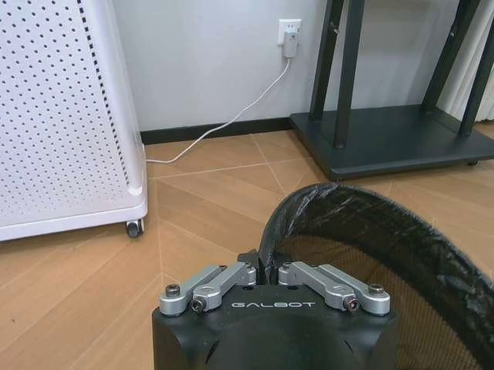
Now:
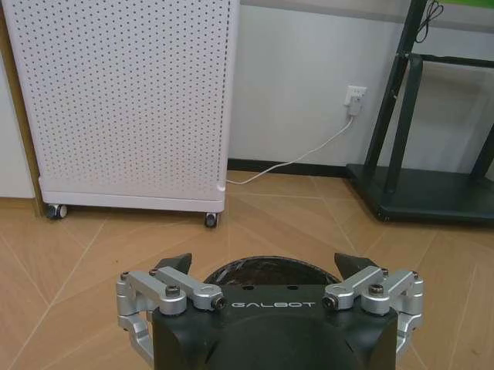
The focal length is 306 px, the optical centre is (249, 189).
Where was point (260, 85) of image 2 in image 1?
[169, 34]
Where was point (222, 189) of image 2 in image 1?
[138, 191]
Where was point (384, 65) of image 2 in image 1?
out of view
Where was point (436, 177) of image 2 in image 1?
[387, 115]
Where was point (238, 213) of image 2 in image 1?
[170, 207]
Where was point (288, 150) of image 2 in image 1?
[220, 109]
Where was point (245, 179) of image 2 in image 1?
[175, 155]
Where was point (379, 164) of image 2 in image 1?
[326, 109]
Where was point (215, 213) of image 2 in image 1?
[137, 220]
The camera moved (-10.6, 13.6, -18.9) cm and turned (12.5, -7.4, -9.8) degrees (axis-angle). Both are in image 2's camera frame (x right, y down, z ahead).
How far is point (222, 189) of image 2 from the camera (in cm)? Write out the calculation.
Same point in image 1: (138, 191)
Lens distortion: small
Corrected for the turn = (138, 191) rotated by (-12.5, 7.4, 9.8) degrees = (175, 242)
Shift in y = 242 - 189 = 53 px
Pixels from centre = 242 - 189 = 53 px
Depth = (focal length × move down - pixels from centre × move ahead) / shift = (306 × 13.6 - 53 × (-18.9)) / 53 = (4161.6 - (-1001.7)) / 53 = 5163.3 / 53 = 97.4 cm
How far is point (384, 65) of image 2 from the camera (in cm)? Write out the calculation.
Same point in image 1: out of view, so can't triangulate
Depth ≈ 129.6 cm
